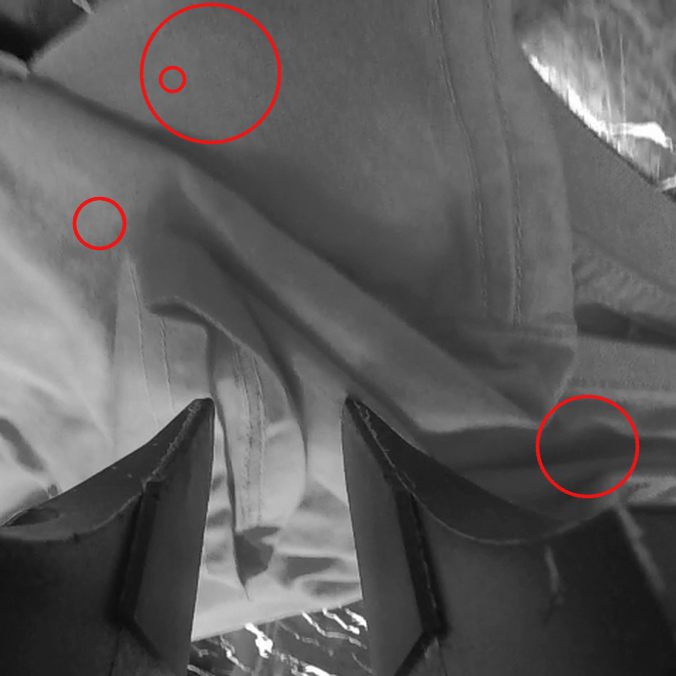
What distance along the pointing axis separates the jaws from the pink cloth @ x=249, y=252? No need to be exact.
about 2 centimeters
